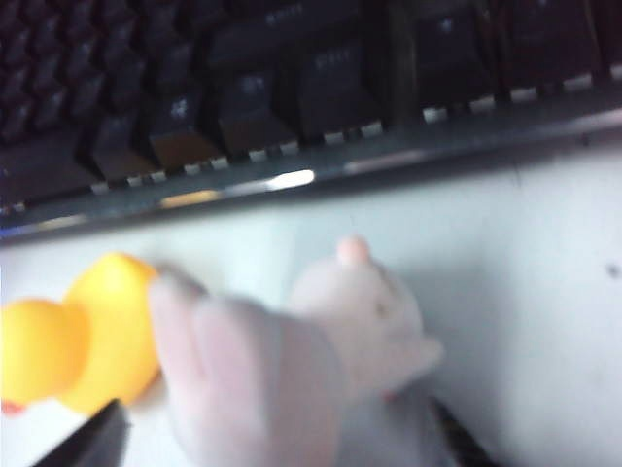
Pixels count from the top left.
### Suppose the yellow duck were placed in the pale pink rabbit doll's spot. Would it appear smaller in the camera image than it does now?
no

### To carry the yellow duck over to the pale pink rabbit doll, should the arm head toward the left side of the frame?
no

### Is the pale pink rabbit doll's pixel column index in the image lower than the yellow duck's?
no

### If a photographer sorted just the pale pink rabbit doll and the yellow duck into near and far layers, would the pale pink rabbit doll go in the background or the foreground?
the foreground

